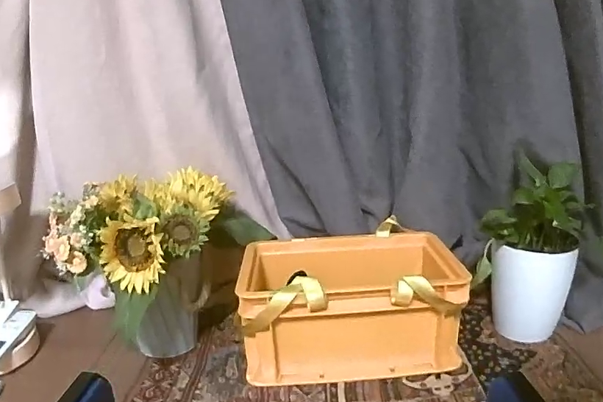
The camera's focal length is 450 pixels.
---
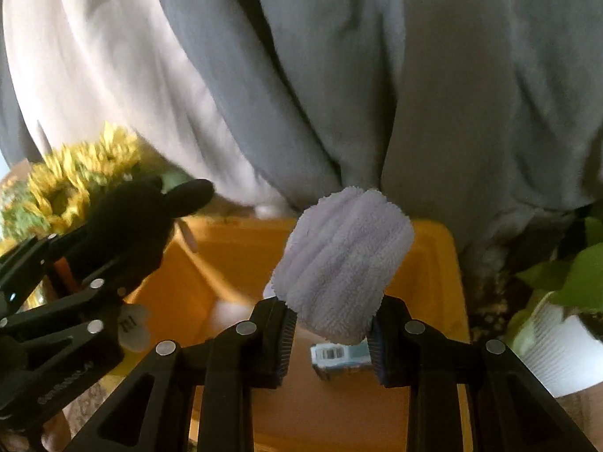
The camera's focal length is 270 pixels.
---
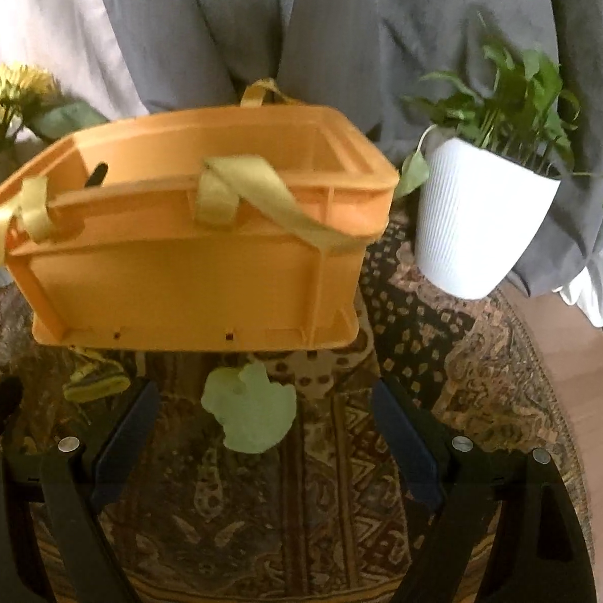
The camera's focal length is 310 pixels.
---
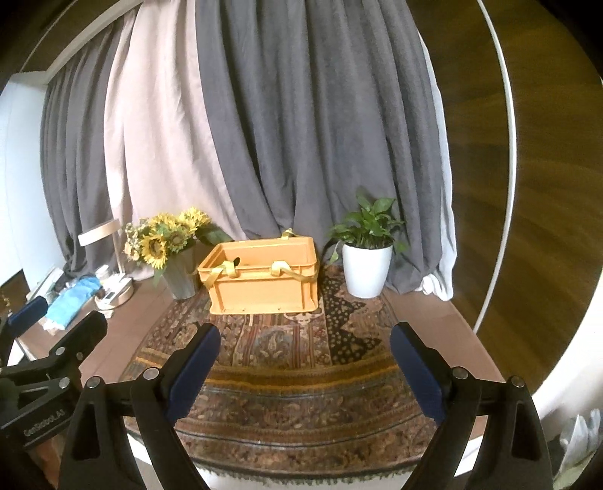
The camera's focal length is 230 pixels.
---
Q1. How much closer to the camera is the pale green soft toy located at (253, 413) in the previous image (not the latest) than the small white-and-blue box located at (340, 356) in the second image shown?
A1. 0.035 metres

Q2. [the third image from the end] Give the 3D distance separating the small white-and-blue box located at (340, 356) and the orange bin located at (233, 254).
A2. roughly 0.145 metres

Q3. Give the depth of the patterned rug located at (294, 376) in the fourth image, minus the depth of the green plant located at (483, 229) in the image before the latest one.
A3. 0.195 metres

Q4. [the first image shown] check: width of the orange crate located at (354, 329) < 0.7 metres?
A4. yes

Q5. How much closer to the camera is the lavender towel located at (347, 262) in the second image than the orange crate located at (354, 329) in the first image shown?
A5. 0.472 metres

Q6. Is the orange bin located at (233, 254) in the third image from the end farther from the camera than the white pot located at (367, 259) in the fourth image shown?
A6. no

